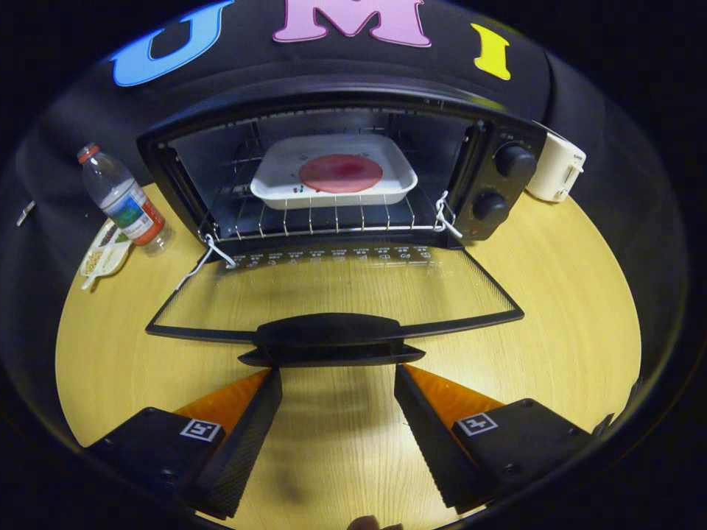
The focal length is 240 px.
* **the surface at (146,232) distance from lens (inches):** 9
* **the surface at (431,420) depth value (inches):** 3
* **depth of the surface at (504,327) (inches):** 8
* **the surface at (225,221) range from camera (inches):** 9
